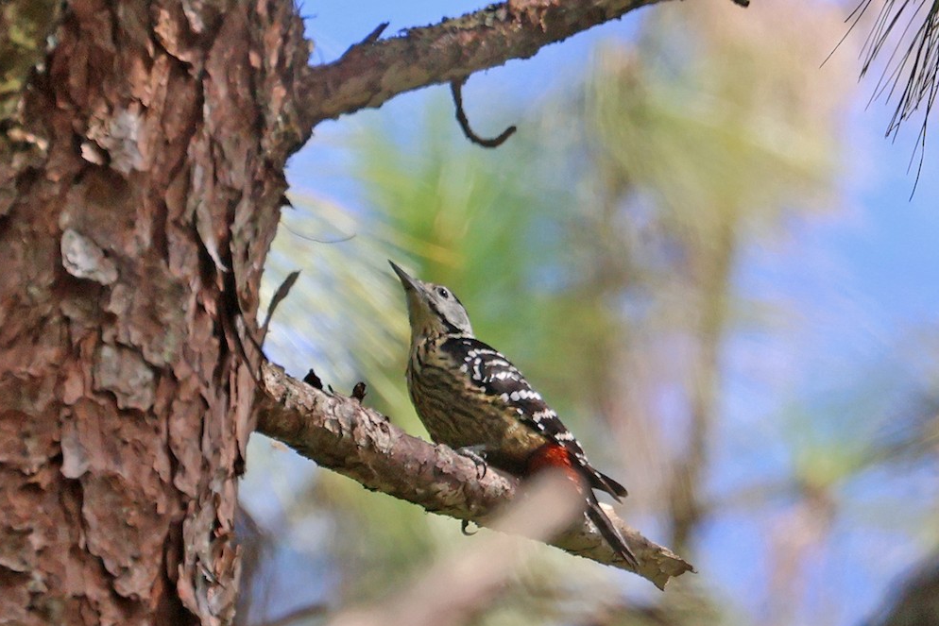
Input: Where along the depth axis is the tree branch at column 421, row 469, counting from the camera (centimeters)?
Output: Approx. 60.2 cm.
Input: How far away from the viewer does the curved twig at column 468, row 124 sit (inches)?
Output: Approx. 23.1 in.
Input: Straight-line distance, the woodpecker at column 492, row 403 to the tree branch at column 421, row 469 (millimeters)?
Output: Approx. 184 mm.
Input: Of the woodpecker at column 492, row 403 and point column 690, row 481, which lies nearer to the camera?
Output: The woodpecker at column 492, row 403.
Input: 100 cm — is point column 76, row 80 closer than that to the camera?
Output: Yes.
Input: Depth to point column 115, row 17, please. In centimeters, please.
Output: Approx. 49.8 cm.
